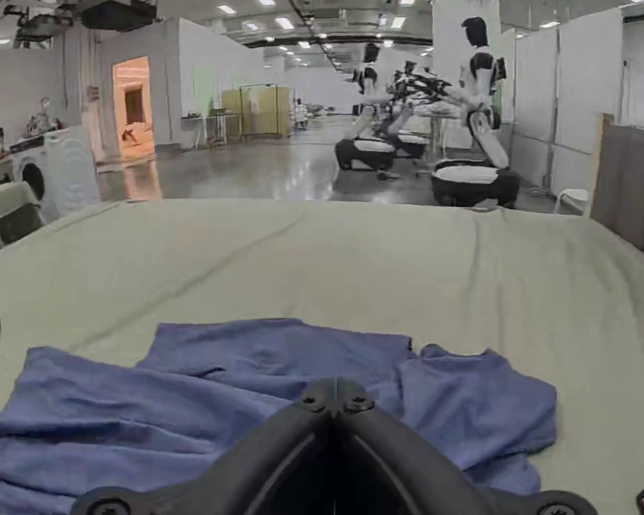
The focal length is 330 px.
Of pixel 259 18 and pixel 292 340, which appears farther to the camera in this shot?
pixel 259 18

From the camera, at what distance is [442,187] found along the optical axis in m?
2.365

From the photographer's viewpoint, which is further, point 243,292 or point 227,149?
point 227,149

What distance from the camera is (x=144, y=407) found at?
312mm

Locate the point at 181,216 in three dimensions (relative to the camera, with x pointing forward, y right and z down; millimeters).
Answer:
(960, -441, -126)

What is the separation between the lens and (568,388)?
12.19 inches

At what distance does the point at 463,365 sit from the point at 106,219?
113.2 centimetres

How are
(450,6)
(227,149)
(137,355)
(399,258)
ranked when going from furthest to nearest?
(227,149) > (450,6) > (399,258) > (137,355)

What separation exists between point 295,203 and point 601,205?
3.413ft

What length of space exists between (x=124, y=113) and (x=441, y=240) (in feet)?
27.704

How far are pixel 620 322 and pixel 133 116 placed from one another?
28.746 ft

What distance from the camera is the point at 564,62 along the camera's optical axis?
6.951 ft

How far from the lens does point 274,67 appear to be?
6.952 m

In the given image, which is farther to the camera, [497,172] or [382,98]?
[382,98]

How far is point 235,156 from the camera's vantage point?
17.534ft

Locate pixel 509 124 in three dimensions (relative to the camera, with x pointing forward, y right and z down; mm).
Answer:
(3317, 2270, -1607)

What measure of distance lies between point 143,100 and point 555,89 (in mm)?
7946

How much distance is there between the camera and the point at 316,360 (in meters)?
0.390

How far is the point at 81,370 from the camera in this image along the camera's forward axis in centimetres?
35.1

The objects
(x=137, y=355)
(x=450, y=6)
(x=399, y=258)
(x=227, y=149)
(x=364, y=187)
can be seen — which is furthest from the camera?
(x=227, y=149)

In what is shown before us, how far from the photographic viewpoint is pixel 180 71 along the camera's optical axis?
573.0cm

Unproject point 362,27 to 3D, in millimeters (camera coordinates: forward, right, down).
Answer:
(6775, 944, -5707)

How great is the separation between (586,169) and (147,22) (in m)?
8.151
